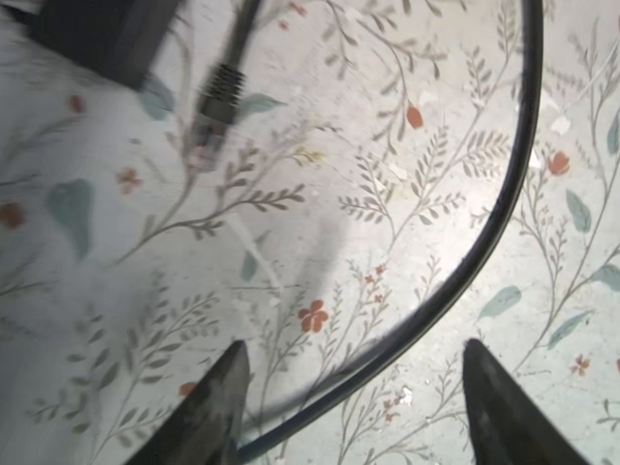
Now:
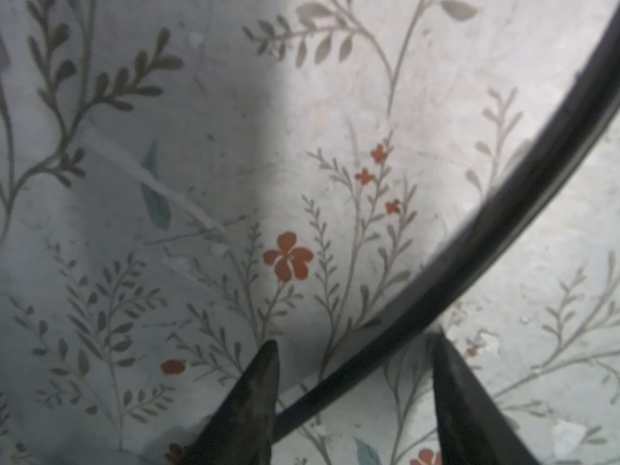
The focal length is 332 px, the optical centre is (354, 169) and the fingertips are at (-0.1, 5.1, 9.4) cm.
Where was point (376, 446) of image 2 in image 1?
out of view
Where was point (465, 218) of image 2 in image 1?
[410, 313]
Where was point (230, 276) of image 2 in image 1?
[272, 321]
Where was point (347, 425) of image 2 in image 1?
[302, 460]
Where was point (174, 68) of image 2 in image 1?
[298, 200]
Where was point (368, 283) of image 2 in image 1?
[352, 342]
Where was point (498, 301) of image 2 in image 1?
[416, 367]
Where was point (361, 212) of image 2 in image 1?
[362, 297]
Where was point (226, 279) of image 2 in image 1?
[268, 323]
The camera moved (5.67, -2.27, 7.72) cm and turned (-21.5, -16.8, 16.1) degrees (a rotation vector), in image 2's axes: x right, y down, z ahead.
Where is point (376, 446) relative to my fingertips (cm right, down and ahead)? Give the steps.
Same point in image 1: out of view, so can't triangulate
Estimated depth ≈ 11.4 cm
Right of the camera ≈ 0.7 cm
Down from the camera ≈ 8.9 cm
Offset = (right, down, depth) - fingertips = (0.7, 8.9, 11.4) - (-0.1, 5.1, 9.4) = (0.8, 3.8, 2.0) cm
Would closing now pinch that exact spot? no
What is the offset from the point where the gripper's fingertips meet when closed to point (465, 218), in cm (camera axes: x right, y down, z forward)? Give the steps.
Same point in image 1: (410, 313)
Lens distortion: small
With the camera's turn undone = (410, 313) rotated by (21.5, 16.8, -16.1) degrees = (532, 154)
Parallax in x = 532 - 465 = 67 px
Pixels from centre = 532 - 354 = 178 px
Depth = (focal length * move right - pixels from centre * move ahead) / parallax = (332 * 5.67 - 178 * 7.72) / 67 = (1882.44 - 1374.16) / 67 = 508.28 / 67 = 7.6 cm
Right of the camera = (x - centre x) * depth / focal length = (465 - 354) * 7.6 / 332 = 2.5 cm
Down from the camera = (y - centre y) * depth / focal length = (218 - 169) * 7.6 / 332 = 1.1 cm
Offset = (right, down, depth) - fingertips = (2.5, 1.1, 7.6) - (-0.1, 5.1, 9.4) = (2.6, -4.0, -1.8) cm
Would closing now pinch that exact spot? no
